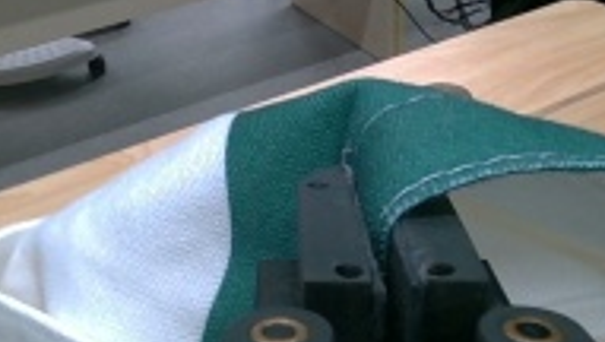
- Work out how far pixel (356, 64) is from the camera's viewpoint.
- about 1.92 m
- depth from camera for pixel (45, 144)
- about 1.70 m
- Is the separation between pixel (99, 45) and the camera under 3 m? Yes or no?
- yes
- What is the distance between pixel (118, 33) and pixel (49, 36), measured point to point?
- about 0.79 m
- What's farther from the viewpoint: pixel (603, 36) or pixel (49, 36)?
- pixel (49, 36)
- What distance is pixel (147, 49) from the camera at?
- about 2.11 m
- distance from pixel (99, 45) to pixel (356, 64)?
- about 0.82 m
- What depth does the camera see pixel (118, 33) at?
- about 2.21 m
